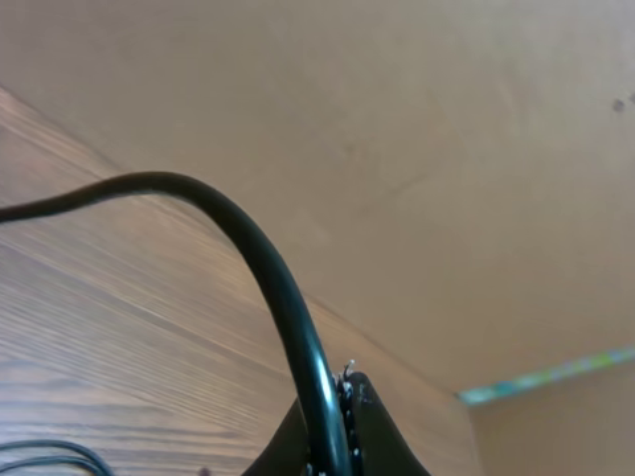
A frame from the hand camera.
### Depth reading at the cardboard wall near column 516, row 158? Give it in millimeters.
The cardboard wall near column 516, row 158 sits about 537 millimeters away.

### Please tell me the depth of the spot at pixel column 351, row 76 as seen from the camera. Give it in millimeters.
Approximately 458 millimeters.

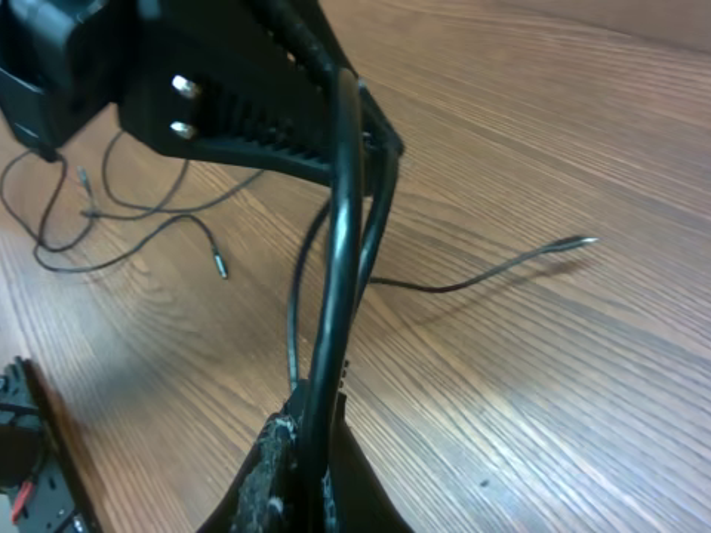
### Depth reading at the spot at pixel column 175, row 233? Give it in millimeters.
The spot at pixel column 175, row 233 sits about 624 millimeters away.

### Please tell me the depth of the spot at pixel column 600, row 196 as seen from the camera. Give it in millimeters.
Approximately 453 millimeters.

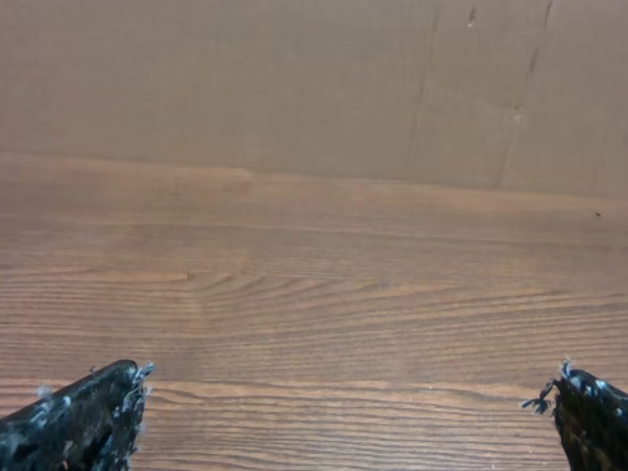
### Depth reading at the spot at pixel column 546, row 348? Give it in millimeters.
The spot at pixel column 546, row 348 sits about 338 millimeters away.

### Please tell me the depth of the spot at pixel column 577, row 111 as seen from the camera. Give it in millimeters.
Approximately 573 millimeters.

